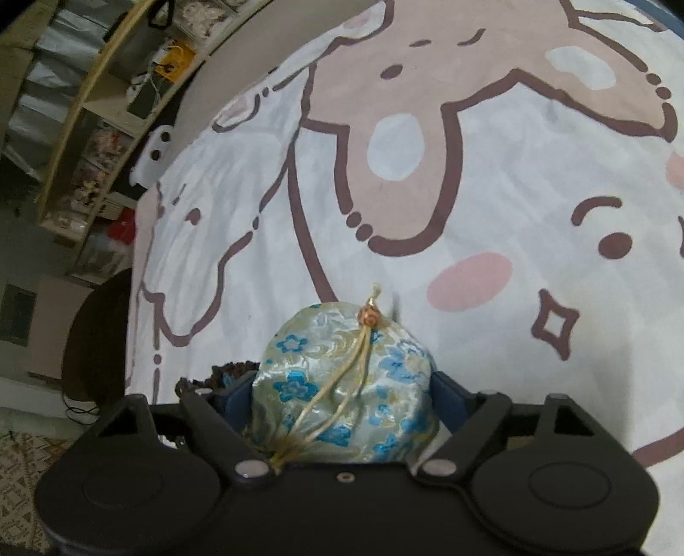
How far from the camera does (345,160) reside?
0.784ft

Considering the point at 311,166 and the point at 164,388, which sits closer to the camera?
the point at 311,166

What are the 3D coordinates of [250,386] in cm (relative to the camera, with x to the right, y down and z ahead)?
(-3.6, 4.2, 11.7)

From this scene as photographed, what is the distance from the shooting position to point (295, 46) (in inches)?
15.57

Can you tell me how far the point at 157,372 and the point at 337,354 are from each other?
279mm

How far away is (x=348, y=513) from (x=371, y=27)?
41.0 centimetres

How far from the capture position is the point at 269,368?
11.9 cm

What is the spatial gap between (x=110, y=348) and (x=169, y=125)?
72.2 centimetres

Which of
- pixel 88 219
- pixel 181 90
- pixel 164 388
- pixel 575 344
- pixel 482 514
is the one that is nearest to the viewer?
pixel 482 514

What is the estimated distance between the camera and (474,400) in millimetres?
92

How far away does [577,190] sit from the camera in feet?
0.451

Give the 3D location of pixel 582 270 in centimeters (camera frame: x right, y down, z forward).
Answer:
(12.1, -0.6, 12.8)

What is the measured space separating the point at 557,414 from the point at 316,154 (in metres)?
0.253

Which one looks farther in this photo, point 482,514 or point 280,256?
point 280,256

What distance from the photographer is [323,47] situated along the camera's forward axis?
1.057ft

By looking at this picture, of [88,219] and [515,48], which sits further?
[88,219]

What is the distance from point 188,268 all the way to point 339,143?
0.207 m

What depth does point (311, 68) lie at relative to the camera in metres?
0.319

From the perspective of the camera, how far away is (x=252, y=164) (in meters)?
0.316

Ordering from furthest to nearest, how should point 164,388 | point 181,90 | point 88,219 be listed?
point 88,219 → point 181,90 → point 164,388

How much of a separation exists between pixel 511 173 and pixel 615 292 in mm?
90

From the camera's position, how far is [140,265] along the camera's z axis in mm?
417

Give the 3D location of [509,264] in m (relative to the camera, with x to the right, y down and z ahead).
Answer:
(0.087, -0.008, 0.152)
